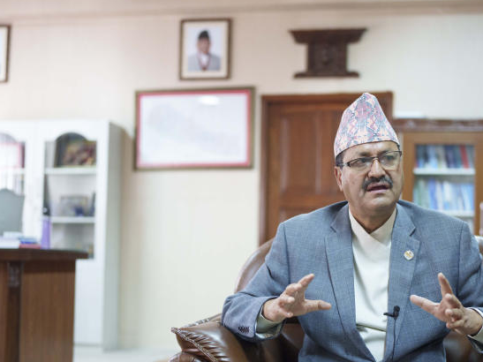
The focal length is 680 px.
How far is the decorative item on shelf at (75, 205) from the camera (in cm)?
565.6
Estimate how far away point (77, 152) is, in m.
5.66
